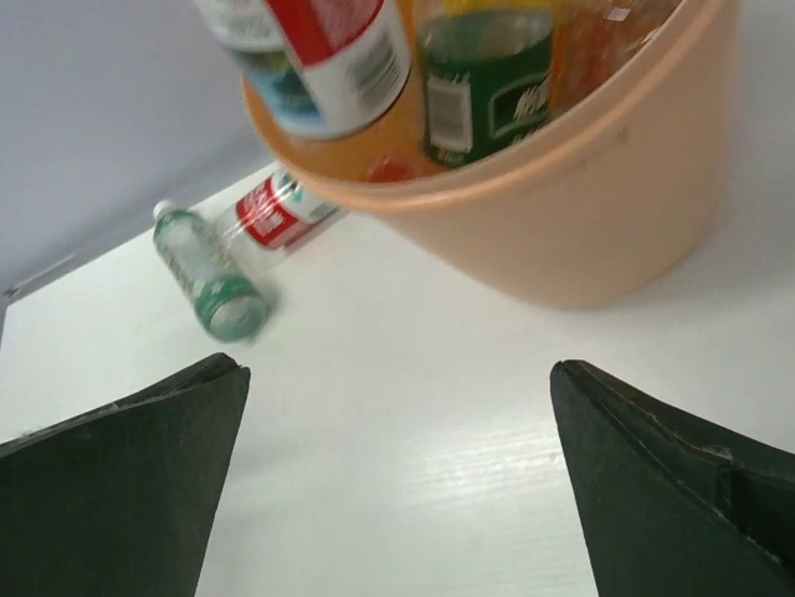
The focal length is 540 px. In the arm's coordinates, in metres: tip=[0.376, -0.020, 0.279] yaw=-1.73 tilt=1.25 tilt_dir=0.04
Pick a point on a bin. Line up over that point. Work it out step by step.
Bin: pixel (565, 220)
Going straight down, the gripper lands at: (598, 430)
Offset right in the image ≈ 0.029 m (measured parallel to the ground, though from here the point appears left of the landing spot)
Offset up in the image ≈ 0.077 m
Image right, in the arm's axes = (cos(yaw), sin(yaw)) = (cos(-1.73), sin(-1.73)) = (-0.159, -0.987)
Image up, in the arm's axes = (-sin(yaw), cos(yaw)) = (0.987, -0.159)
Move = offset right × image right + offset up × image up = 0.029 × (-0.159, -0.987) + 0.077 × (0.987, -0.159) = (0.071, -0.041) m
Goal = tip + move = (0.376, -0.020) + (0.071, -0.041) = (0.447, -0.061) m
Length of the move = √(0.071² + (-0.041)²) = 0.082 m
Lined up to begin with (within 0.02 m)? 0.082 ≥ 0.02, so no
